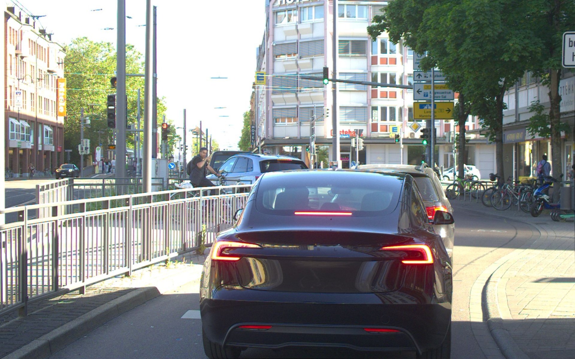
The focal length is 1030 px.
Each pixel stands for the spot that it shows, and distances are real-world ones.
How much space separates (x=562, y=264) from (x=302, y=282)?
30.3 feet

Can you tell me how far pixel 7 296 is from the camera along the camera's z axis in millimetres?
8296

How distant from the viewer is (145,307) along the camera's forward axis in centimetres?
1040

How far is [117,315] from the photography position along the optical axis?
31.1 ft

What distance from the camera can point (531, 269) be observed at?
14511 millimetres

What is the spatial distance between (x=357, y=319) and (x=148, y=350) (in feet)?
7.16

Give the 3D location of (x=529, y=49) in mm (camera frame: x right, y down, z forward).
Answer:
(6468, -3327, 27237)

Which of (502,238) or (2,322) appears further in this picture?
(502,238)

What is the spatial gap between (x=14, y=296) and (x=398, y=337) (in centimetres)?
348

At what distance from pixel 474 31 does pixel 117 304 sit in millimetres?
20752

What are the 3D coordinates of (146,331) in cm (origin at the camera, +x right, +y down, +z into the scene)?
(-122, 136, 899)

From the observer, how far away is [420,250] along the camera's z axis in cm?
689

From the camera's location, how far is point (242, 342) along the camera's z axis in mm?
6855

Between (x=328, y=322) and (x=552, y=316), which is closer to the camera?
(x=328, y=322)

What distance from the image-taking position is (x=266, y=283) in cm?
690

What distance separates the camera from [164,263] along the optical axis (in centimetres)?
1296

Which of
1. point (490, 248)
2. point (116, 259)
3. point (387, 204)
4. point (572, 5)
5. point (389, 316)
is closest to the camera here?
point (389, 316)

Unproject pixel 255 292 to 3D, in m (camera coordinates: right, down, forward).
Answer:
(-0.20, 0.77, 6.79)

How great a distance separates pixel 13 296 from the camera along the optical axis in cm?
846

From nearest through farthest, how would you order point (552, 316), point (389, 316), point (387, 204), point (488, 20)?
point (389, 316), point (387, 204), point (552, 316), point (488, 20)

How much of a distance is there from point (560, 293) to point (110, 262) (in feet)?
16.9

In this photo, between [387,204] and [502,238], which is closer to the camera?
[387,204]

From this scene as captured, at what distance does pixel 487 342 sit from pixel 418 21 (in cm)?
2946
